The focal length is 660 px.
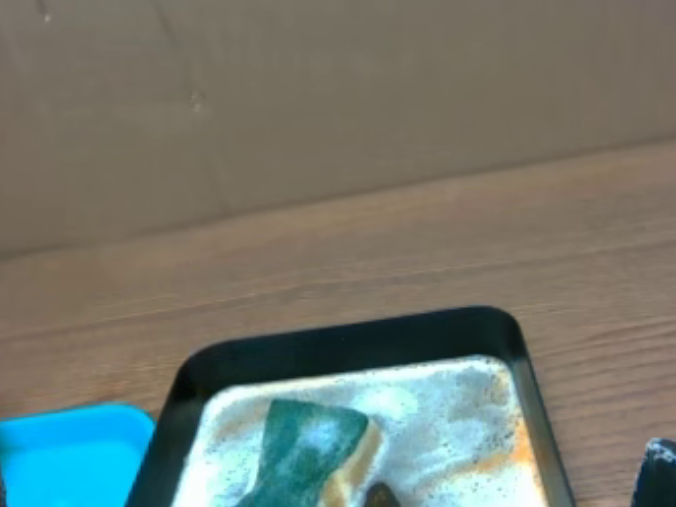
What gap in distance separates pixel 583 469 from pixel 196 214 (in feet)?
1.473

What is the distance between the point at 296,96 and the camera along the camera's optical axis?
58.5 cm

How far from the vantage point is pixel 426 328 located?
0.370 m

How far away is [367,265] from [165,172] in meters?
0.239

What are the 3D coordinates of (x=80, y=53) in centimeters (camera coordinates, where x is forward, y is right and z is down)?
(57.2, -22.9, -17.7)

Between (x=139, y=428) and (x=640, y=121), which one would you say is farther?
(x=640, y=121)

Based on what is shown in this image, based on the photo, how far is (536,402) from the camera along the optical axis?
32.1cm

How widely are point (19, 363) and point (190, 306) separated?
13.4cm

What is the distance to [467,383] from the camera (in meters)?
0.353

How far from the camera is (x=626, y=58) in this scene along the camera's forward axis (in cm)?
55.3

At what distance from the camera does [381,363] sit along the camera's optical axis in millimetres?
373

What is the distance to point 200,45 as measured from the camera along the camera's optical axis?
564 millimetres

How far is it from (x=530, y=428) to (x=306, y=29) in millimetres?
379

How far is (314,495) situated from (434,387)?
0.319 feet

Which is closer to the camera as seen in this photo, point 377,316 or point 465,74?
point 377,316

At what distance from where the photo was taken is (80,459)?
0.378m

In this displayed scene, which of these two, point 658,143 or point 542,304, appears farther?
point 658,143

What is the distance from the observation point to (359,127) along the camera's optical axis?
0.595 metres

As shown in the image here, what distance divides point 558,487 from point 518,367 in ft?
0.259

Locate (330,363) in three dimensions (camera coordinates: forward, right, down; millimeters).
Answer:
(376, -4, 62)

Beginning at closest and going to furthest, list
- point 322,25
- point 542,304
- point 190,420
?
point 190,420 < point 542,304 < point 322,25

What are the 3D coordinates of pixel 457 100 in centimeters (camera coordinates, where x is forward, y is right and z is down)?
(57.9, 10.4, -13.4)

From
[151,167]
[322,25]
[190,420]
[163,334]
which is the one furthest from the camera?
[151,167]
